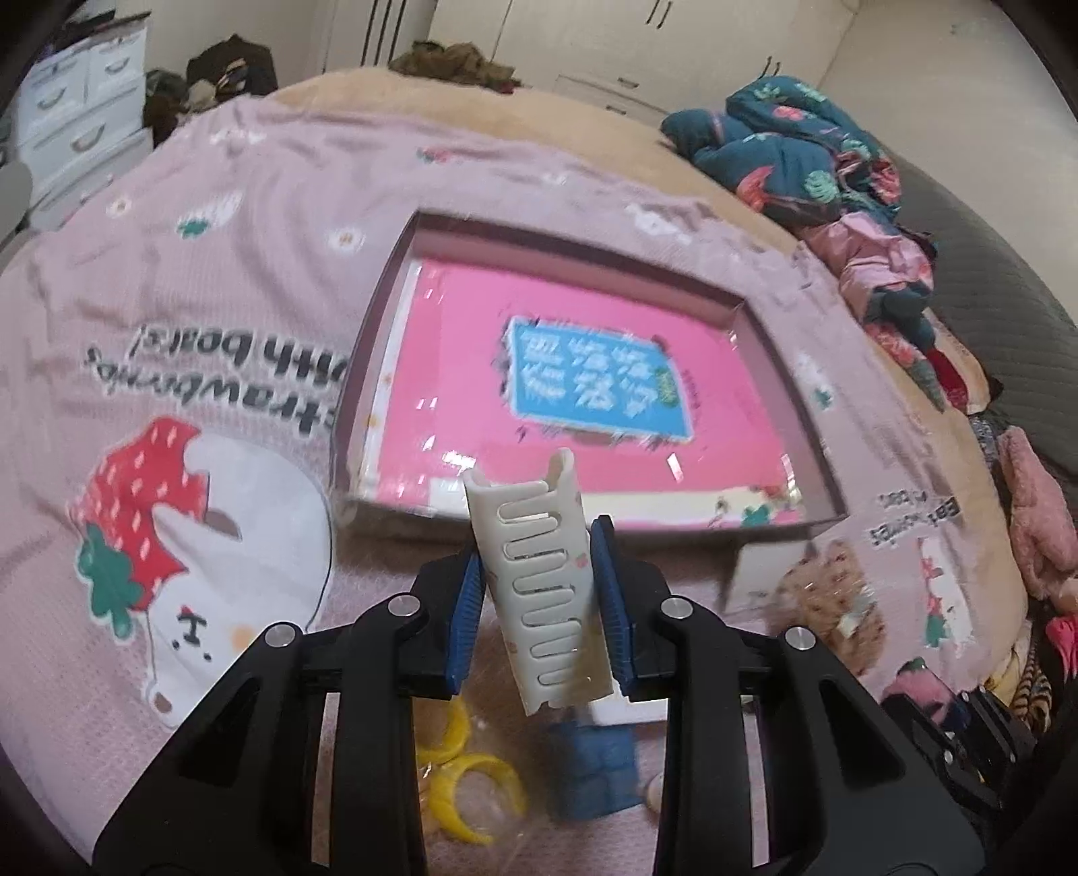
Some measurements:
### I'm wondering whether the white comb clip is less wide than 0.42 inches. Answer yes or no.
No

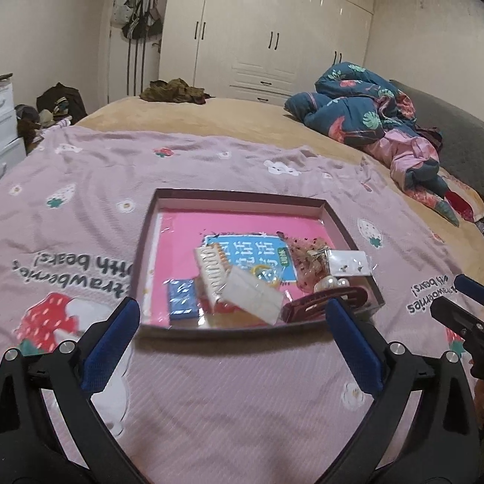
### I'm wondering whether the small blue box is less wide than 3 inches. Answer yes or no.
Yes

